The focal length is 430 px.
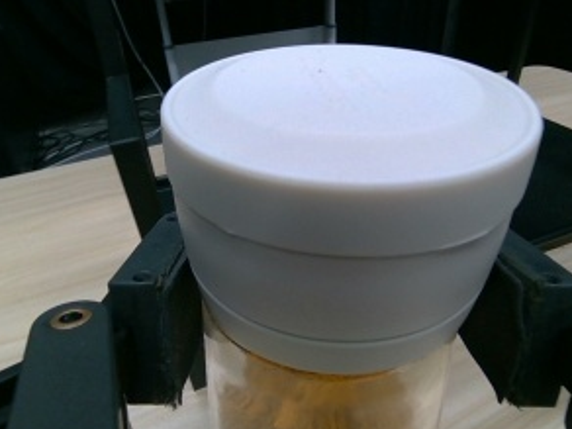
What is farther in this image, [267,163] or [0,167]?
[0,167]

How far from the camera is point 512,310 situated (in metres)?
0.072

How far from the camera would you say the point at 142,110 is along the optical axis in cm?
212.5

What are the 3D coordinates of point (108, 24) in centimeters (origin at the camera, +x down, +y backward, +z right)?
(-8.3, -18.5, -7.7)

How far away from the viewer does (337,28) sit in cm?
219.6

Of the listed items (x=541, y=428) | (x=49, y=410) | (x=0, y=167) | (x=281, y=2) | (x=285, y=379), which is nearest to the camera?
(x=49, y=410)

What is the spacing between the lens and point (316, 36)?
1.944m

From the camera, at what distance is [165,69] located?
6.377 ft

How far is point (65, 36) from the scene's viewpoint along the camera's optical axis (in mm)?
1810

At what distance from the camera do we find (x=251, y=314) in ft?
0.208

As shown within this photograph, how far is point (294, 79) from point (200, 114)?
0.019 metres

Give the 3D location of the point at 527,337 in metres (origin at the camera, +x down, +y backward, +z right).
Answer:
(0.020, -0.069, 0.040)

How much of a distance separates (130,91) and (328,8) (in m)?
1.964

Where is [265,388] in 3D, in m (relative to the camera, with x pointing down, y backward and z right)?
(0.030, -0.072, -0.003)

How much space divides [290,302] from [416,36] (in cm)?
271.3

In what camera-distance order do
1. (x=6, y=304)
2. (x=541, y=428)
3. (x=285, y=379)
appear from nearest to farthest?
(x=285, y=379)
(x=541, y=428)
(x=6, y=304)

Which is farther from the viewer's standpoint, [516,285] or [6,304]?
[6,304]

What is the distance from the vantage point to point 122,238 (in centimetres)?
32.4

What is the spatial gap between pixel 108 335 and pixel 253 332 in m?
0.021

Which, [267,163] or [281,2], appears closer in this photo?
[267,163]

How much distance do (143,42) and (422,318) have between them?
206.1 centimetres

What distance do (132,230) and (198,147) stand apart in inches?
11.80

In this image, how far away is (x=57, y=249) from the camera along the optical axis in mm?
317
